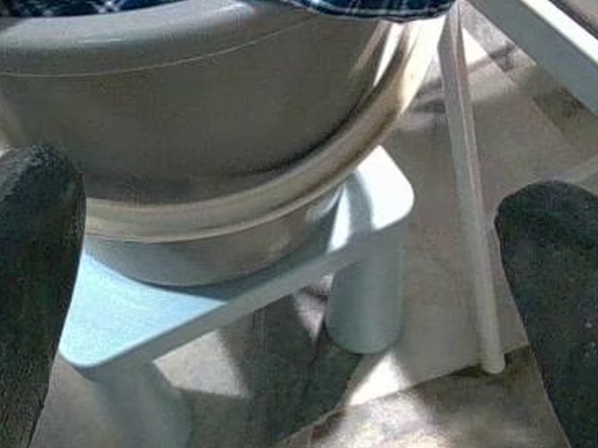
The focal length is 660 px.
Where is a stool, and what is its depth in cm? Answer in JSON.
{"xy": [127, 323], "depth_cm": 48.0}
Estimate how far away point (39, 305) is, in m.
0.08
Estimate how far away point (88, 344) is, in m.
0.47
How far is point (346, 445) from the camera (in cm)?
70.4
